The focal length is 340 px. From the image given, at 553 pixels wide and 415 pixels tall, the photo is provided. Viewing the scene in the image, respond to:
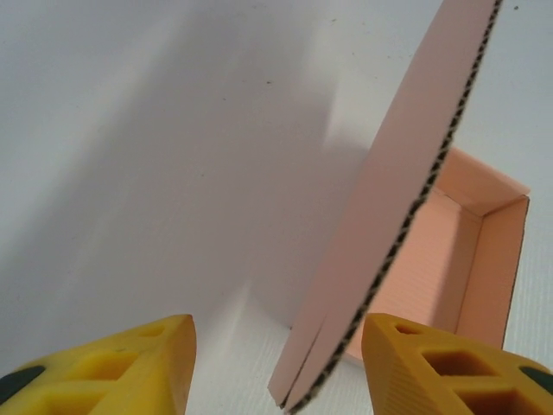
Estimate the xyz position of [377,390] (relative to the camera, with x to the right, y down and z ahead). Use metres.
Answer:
(0.026, 0.045, 0.084)

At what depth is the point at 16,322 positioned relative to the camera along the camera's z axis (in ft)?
0.606

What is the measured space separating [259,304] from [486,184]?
0.589ft

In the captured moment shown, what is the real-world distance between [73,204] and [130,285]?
0.065m

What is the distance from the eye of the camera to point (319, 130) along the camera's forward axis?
0.266m

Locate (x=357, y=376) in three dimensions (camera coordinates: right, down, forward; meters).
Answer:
(0.051, 0.102, 0.203)

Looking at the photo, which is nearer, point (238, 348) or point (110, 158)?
point (238, 348)

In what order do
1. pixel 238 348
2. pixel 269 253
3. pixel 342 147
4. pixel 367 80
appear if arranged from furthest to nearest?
1. pixel 367 80
2. pixel 342 147
3. pixel 269 253
4. pixel 238 348

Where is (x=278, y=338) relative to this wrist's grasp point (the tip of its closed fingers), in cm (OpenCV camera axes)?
(0.1, 4.5, 11.2)

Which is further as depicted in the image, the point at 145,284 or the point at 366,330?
the point at 145,284

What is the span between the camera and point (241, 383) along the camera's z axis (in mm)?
192

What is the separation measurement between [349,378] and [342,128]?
17.9 cm

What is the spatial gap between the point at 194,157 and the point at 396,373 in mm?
200

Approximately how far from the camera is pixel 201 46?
0.277 meters

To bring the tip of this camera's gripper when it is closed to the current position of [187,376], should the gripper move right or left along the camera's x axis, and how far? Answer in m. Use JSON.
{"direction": "left", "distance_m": 0.024}

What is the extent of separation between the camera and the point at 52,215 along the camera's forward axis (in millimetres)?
208

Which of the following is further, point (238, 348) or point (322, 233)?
point (322, 233)

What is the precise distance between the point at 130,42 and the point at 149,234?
6.29 inches

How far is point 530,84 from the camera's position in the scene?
1.059 feet

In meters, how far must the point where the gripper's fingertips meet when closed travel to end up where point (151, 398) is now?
0.039

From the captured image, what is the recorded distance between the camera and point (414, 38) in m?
0.323

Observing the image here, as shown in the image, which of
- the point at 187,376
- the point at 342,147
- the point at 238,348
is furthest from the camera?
the point at 342,147

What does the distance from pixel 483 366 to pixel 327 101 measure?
0.799 feet

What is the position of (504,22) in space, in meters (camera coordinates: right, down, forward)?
(0.243, -0.195, 0.353)

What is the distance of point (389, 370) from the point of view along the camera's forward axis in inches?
2.94

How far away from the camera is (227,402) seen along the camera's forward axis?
0.188 m

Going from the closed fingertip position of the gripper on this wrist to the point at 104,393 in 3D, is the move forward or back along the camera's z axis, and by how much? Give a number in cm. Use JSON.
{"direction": "back", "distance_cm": 3.6}
